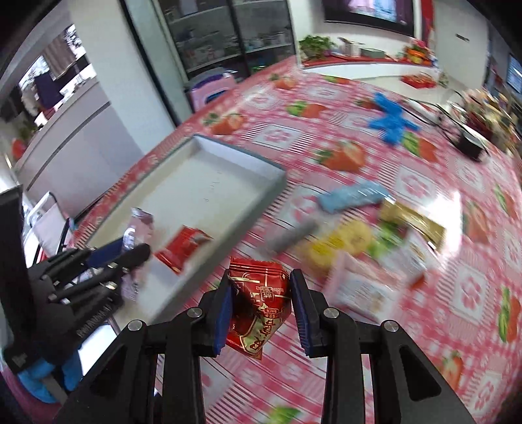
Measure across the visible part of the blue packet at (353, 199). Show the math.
True size ≈ 2.9 cm
Endpoints: (350, 185), (356, 208)
Apparent size = √((356 - 350)² + (208 - 185)²) = 24 px
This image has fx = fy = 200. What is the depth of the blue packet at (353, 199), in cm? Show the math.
Distance = focal length × true size / apparent size = 200 × 2.9 / 24 = 24.2 cm
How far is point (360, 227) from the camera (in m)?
0.203
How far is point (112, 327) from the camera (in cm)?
18.7
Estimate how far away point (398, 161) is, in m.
0.259
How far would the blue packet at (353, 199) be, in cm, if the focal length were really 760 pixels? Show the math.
Distance = focal length × true size / apparent size = 760 × 2.9 / 24 = 91.8 cm
